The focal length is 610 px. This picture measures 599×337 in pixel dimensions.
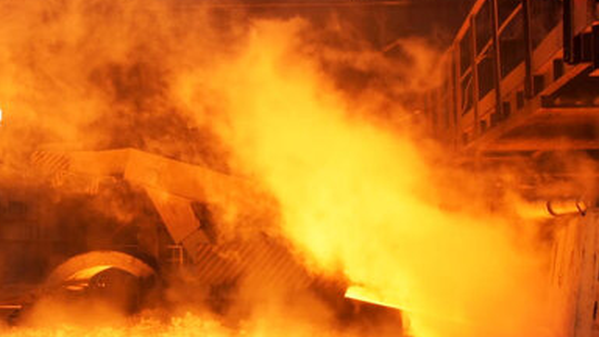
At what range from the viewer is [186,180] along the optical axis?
24.2 ft

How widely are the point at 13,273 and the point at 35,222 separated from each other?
1064 mm

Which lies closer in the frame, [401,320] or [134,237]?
[401,320]

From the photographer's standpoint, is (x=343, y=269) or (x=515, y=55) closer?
(x=515, y=55)

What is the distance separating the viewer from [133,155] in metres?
7.08

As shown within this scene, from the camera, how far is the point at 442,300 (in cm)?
712

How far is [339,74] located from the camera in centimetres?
931

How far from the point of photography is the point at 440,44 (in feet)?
33.0

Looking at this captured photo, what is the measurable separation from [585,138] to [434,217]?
117 inches

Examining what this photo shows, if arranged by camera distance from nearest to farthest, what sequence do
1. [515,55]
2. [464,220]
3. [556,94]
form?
[556,94]
[515,55]
[464,220]

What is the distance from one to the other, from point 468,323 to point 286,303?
7.30 feet

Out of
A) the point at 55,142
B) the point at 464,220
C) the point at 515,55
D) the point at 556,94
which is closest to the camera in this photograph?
the point at 556,94

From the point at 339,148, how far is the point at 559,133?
3.78 metres

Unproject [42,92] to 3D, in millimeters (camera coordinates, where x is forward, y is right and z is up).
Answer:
(8781, -3745, 1105)

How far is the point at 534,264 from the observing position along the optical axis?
6093 millimetres

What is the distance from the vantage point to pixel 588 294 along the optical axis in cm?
383

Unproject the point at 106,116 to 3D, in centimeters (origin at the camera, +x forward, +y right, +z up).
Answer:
(891, -284, 77)

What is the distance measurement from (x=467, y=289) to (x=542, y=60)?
11.3ft

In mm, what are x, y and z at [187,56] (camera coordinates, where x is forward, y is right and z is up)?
(9161, -1679, 1676)

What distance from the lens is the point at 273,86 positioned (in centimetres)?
842

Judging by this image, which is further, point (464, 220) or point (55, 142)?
point (55, 142)

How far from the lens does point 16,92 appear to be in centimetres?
868

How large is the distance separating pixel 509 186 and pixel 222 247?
3.45 meters
